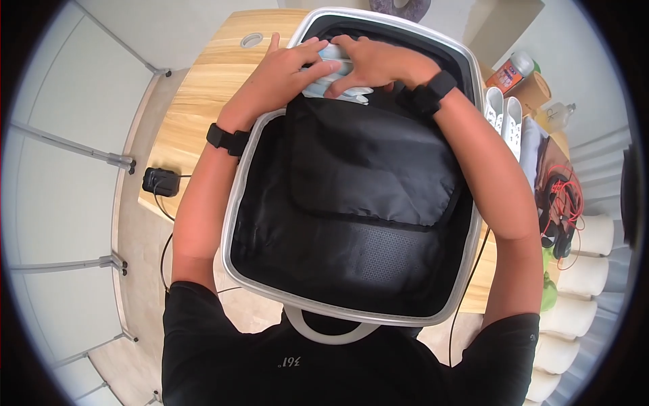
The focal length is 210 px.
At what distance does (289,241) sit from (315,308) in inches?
4.64

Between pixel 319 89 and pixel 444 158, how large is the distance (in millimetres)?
211

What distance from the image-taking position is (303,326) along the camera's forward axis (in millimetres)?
257

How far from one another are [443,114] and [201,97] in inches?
17.63

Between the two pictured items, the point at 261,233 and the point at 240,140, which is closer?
the point at 240,140

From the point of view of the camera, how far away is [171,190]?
321 millimetres

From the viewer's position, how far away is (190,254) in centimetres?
25.5

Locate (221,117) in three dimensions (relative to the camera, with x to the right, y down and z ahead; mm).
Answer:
(-130, -106, 240)

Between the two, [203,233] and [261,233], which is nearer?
[203,233]

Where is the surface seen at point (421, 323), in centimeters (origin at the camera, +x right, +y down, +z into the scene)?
(13.9, 17.1, 21.9)

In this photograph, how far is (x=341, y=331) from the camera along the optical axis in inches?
10.14

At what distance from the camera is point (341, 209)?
0.312m

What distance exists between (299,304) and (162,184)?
336 mm

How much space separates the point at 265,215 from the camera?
31.9cm

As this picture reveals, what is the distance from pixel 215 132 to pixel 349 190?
20.5cm

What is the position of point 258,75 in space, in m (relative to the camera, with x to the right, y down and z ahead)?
(-0.078, -0.156, 0.228)

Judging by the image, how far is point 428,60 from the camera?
173 mm

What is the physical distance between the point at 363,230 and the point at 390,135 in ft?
0.476

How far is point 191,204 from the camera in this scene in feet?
0.831

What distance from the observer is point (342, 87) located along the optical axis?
26.0cm
